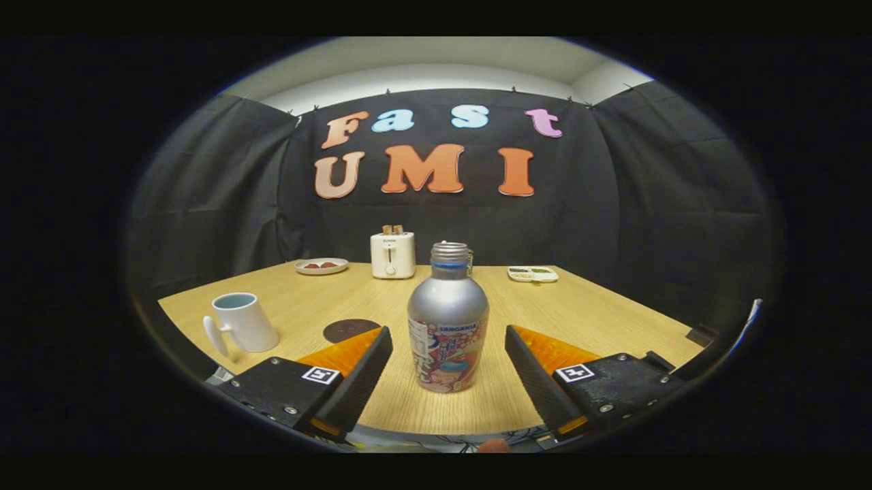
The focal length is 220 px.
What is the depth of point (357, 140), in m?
0.957
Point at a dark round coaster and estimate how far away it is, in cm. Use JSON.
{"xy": [347, 330], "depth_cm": 33.9}
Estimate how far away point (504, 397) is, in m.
0.179
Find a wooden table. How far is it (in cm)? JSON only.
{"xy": [599, 313], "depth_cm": 35.8}
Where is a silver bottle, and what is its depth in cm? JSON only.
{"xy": [448, 320], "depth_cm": 16.6}
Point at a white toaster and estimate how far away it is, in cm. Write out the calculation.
Position in the image: (392, 254)
Opposite edges: (371, 256), (415, 254)
Size in pixels = sqrt((415 - 371)^2 + (256 - 254)^2) = 44 px
Physical size: about 14.7 cm
Distance = focal length * physical size / size in pixels = 220 * 14.7 / 44 = 73.5 cm
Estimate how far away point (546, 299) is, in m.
0.488
